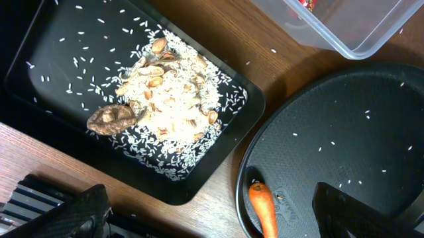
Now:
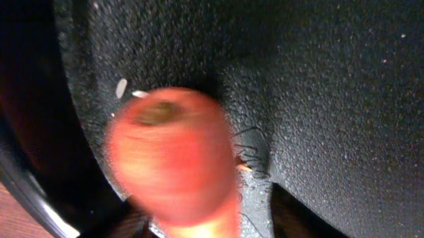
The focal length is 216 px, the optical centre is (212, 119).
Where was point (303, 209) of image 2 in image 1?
on the gripper
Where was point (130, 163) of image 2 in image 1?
[260, 195]
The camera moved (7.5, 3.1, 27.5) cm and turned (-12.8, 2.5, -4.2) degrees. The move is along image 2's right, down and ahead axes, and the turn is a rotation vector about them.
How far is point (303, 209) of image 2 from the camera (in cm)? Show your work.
Match in image 1: it moves with the camera, so can't triangulate
Depth ≈ 6.8 cm
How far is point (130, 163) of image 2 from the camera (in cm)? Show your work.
Match in image 1: (260, 195)
Lens distortion: small
Corrected for the turn = (260, 195) rotated by (12.8, -2.5, 4.2) degrees = (244, 146)
Shift in x = 244 − 130 = 114 px
Pixels from centre = 244 − 212 = 32 px
Depth = (focal length × move right − pixels from centre × move ahead) / shift = (216 × 7.5 − 32 × 27.5) / 114 = (1620 − 880) / 114 = 740 / 114 = 6.5 cm
